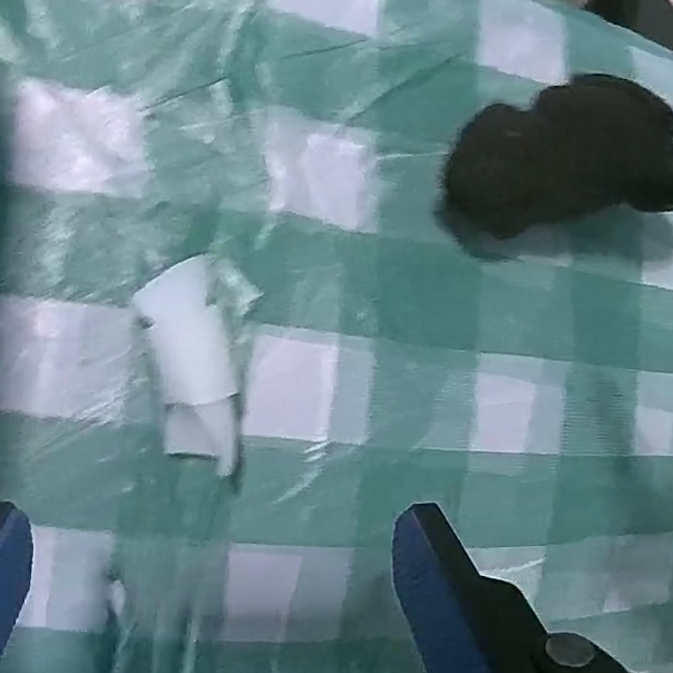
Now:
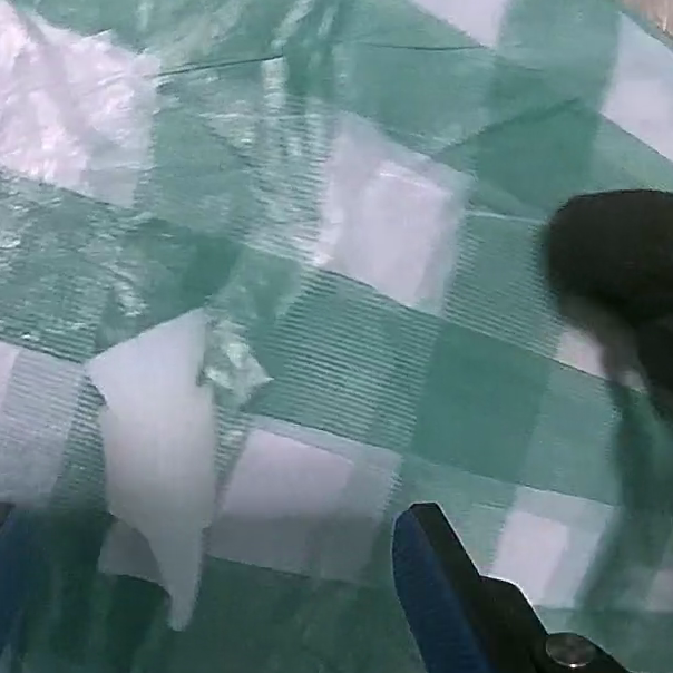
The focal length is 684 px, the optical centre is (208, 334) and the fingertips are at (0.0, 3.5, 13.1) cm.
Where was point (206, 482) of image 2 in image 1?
[229, 376]
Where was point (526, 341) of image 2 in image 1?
[454, 241]
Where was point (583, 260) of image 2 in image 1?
[480, 175]
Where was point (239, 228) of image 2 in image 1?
[218, 197]
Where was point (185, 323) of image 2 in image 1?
[190, 266]
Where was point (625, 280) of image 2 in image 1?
[523, 183]
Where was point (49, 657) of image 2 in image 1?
[138, 535]
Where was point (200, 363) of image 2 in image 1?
[206, 292]
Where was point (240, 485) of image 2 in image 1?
[256, 374]
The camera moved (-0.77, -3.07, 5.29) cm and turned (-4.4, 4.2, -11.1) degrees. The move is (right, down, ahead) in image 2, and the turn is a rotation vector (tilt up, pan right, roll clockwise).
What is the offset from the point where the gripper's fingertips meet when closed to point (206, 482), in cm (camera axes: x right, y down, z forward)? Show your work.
Match in image 1: (229, 376)
Lens distortion: small
With the camera's turn undone = (229, 376) rotated by (4.4, -4.2, 11.1) degrees = (176, 322)
Shift in y = 322 - 482 = -160 px
Pixels from centre = 322 - 334 = -12 px
Depth = (focal length * move down - pixels from centre * move ahead) / shift = (684 * (-3.07) - (-12) * 5.29) / (-160) = (-2099.88 - (-63.48)) / (-160) = -2036.4 / (-160) = 12.7 cm
Right of the camera = (x - centre x) * depth / focal length = (206 - 208) * 12.7 / 684 = 0.0 cm
Down from the camera = (y - centre y) * depth / focal length = (482 - 334) * 12.7 / 684 = 2.7 cm
From the fingertips = (right, down, depth) - fingertips = (0.0, 2.7, 12.7) - (0.0, 3.5, 13.1) = (0.0, -0.8, -0.4) cm
Between the fingers? yes
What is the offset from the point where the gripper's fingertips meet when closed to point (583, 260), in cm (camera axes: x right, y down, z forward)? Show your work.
Match in image 1: (480, 175)
Lens distortion: too large to triangulate
Depth by eye: about 11.8 cm
Right of the camera: about 7.3 cm
Down from the camera: about -1.4 cm
From the fingertips = (right, down, depth) - fingertips = (7.3, -1.4, 11.8) - (0.0, 3.5, 13.1) = (7.3, -4.9, -1.3) cm
Between the fingers? no
